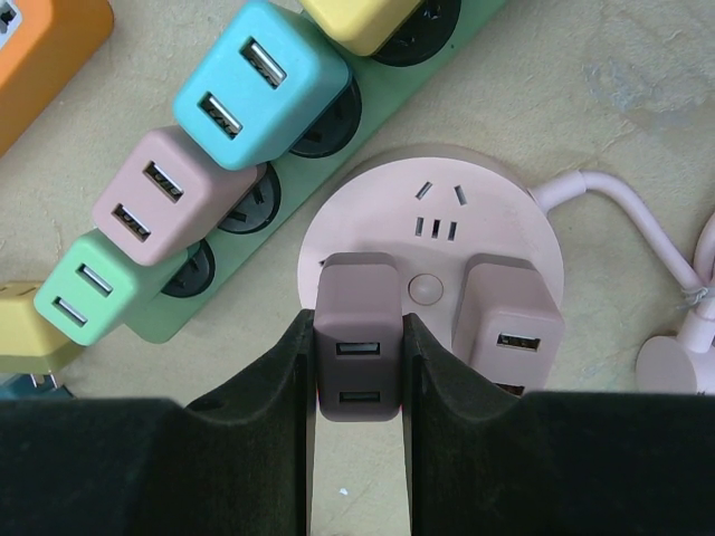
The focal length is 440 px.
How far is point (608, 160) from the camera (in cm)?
17.8
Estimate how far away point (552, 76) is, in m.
0.168
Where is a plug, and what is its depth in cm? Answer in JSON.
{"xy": [358, 335], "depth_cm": 12.5}
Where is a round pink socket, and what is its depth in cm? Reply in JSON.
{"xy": [446, 201], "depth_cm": 16.5}
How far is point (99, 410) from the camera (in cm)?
3.4
